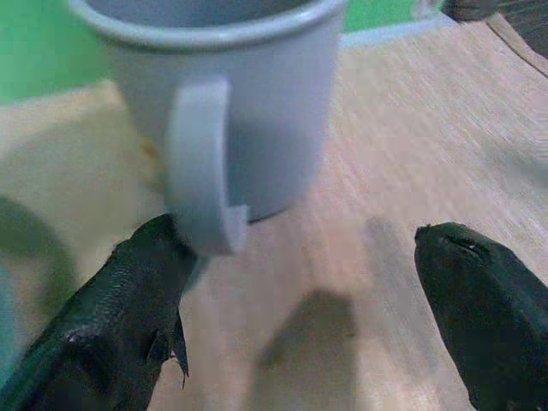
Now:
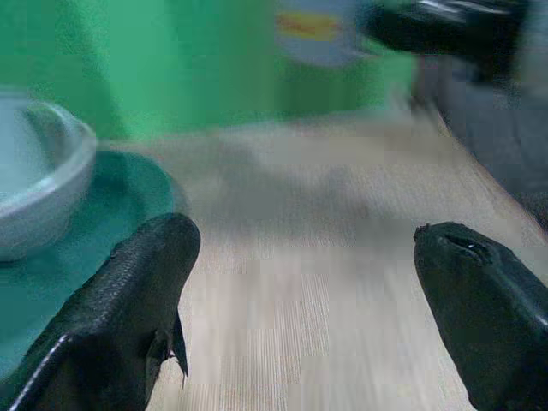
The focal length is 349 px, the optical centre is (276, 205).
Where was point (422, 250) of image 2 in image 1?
on the gripper
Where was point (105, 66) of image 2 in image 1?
out of view
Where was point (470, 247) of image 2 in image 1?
on the gripper
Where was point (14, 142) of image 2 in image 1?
out of view
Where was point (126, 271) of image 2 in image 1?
on the gripper
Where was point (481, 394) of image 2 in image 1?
on the gripper
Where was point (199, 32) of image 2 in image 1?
out of view
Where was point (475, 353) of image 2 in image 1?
on the gripper
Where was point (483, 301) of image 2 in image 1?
on the gripper
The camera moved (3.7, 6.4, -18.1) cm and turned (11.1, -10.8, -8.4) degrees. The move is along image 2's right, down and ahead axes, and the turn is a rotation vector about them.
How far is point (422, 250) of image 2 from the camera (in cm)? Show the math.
In image 1: it moves with the camera, so can't triangulate
Estimated depth ≈ 9.4 cm
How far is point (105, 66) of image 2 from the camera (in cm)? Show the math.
In image 1: out of view, so can't triangulate
Estimated depth ≈ 34.2 cm
